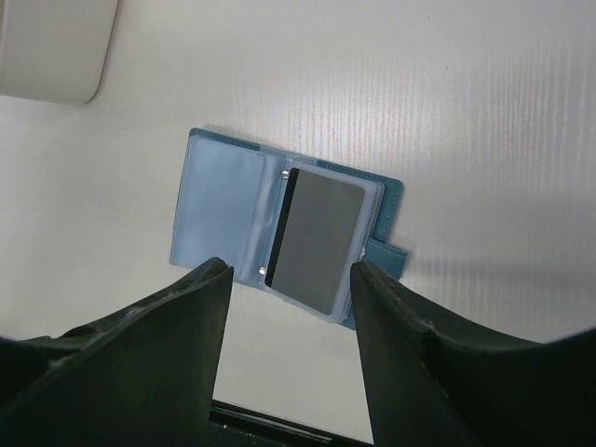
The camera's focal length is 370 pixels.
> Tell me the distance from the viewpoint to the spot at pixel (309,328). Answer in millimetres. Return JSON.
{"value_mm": 261}
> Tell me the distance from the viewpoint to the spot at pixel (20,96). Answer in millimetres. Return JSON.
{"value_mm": 266}
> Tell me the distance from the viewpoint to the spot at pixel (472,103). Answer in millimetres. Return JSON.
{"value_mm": 206}
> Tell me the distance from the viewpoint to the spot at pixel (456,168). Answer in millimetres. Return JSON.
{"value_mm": 213}
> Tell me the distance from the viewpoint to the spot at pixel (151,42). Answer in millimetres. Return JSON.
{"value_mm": 289}
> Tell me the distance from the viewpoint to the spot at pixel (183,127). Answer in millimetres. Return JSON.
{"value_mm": 286}
